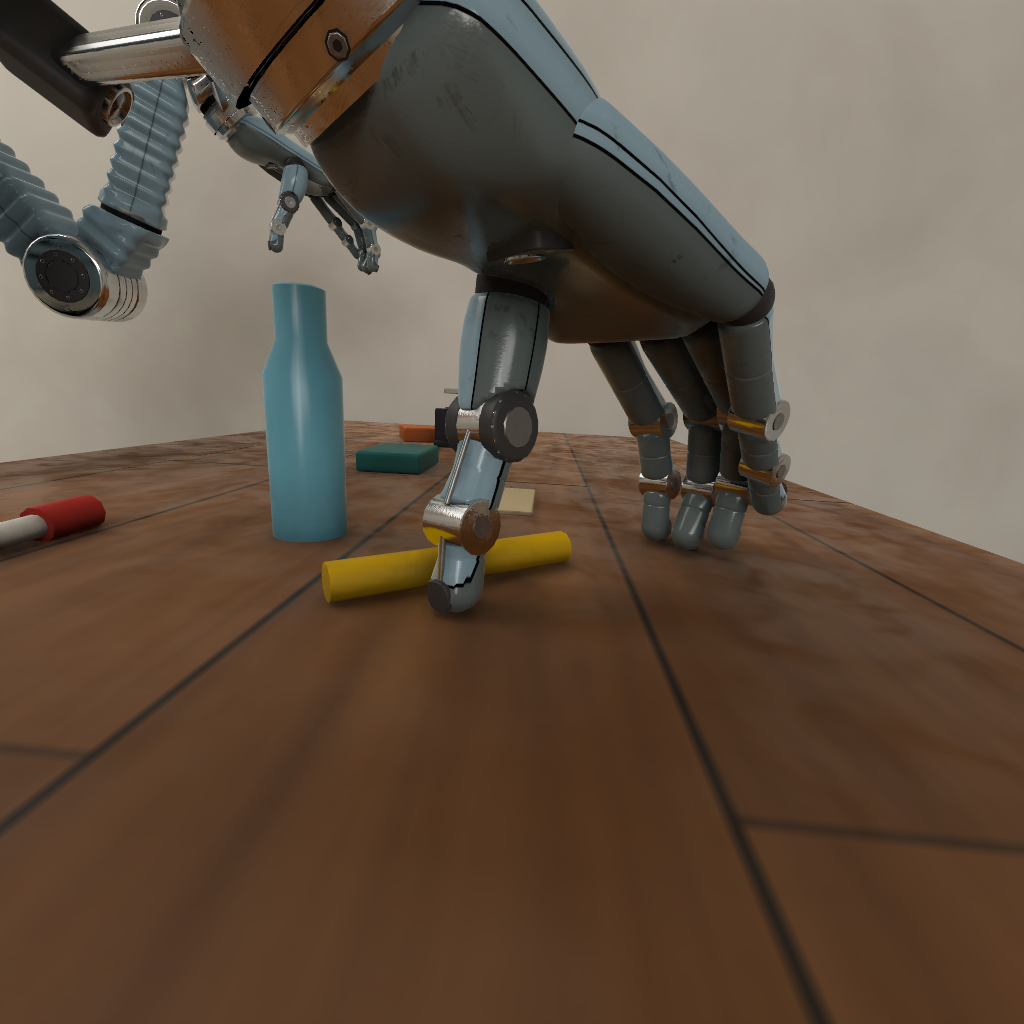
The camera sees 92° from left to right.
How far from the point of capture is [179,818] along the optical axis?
82mm

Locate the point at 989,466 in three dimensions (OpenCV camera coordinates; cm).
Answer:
(101.0, -9.6, 104.5)

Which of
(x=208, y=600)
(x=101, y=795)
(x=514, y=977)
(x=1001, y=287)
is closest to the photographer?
(x=514, y=977)

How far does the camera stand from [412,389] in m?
1.093

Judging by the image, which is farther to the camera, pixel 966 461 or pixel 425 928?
pixel 966 461

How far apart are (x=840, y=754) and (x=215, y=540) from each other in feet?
0.786

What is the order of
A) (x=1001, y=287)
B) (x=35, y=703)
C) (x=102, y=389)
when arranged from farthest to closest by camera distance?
1. (x=102, y=389)
2. (x=1001, y=287)
3. (x=35, y=703)

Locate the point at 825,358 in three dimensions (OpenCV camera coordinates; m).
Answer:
(0.647, -0.317, 1.019)

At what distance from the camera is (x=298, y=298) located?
209 mm

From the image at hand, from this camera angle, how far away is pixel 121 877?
72 millimetres

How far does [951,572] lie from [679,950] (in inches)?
9.95

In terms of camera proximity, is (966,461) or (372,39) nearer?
(372,39)

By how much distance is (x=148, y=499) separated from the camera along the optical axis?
0.291m

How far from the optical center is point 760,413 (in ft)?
0.560

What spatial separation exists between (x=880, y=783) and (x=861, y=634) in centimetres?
7.9

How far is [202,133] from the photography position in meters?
1.005

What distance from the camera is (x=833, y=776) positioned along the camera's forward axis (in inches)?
3.92

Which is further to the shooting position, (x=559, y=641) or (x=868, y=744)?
(x=559, y=641)

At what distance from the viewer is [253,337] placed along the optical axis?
109.2 cm

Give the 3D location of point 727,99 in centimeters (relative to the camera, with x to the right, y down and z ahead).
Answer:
(40.5, -77.6, 92.9)

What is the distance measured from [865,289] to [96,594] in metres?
1.268

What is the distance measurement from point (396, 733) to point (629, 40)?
4.118 ft

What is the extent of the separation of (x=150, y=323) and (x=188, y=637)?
128.1 cm
